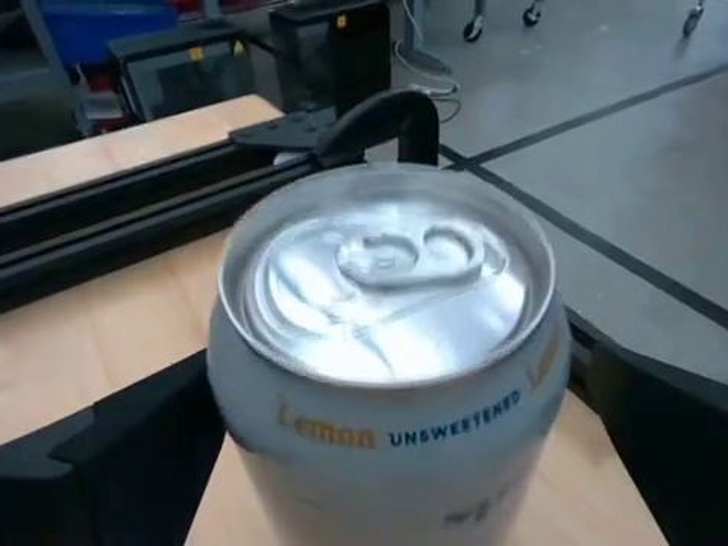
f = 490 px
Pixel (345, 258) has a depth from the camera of 0.082 m.
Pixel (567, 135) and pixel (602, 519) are 2.332 m apart.
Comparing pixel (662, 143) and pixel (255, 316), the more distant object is pixel (662, 143).
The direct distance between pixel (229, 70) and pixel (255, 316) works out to 2.028 m.
